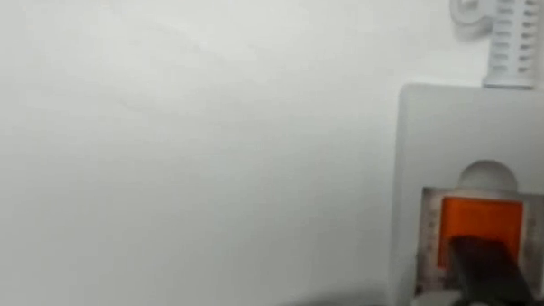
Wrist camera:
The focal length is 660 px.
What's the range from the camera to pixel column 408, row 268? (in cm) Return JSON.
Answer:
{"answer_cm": 17.0}
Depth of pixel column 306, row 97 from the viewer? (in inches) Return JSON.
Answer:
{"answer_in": 8.4}
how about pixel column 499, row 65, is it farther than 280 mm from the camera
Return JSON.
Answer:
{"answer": false}
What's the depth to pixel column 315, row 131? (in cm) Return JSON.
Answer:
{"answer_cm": 21.3}
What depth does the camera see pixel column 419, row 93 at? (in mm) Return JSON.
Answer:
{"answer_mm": 166}
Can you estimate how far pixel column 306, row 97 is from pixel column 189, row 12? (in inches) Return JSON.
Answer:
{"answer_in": 1.8}
